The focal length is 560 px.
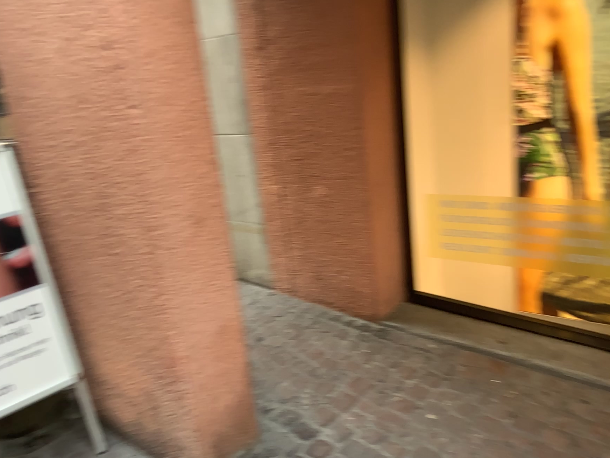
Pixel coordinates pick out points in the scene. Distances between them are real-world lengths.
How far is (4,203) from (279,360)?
4.26 ft

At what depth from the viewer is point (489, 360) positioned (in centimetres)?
241

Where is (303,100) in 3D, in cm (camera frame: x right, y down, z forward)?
(-1, -59, 257)

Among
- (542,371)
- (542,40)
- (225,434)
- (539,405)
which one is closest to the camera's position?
(225,434)

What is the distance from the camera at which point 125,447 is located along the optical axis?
203 cm

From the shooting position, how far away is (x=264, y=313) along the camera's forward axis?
2899 millimetres

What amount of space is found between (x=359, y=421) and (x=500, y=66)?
6.52 feet

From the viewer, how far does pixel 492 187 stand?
325cm

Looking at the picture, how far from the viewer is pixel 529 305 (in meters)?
3.12

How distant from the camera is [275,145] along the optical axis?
2753 millimetres

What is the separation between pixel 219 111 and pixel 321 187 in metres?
0.74

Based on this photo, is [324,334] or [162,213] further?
[324,334]

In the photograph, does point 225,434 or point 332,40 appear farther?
point 332,40

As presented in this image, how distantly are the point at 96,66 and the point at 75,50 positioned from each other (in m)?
0.08

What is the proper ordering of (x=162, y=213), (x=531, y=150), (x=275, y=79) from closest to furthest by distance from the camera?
(x=162, y=213), (x=275, y=79), (x=531, y=150)

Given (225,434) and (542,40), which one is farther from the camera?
(542,40)

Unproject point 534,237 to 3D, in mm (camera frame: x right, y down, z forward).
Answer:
(996, 35, 2428)

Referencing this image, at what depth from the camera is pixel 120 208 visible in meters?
1.63

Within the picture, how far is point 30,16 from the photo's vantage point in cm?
158

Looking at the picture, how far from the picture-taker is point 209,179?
116 inches

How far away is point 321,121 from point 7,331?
1537mm

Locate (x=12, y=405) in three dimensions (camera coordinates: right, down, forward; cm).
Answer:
(-98, 59, 186)

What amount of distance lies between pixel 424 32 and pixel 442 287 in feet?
5.07
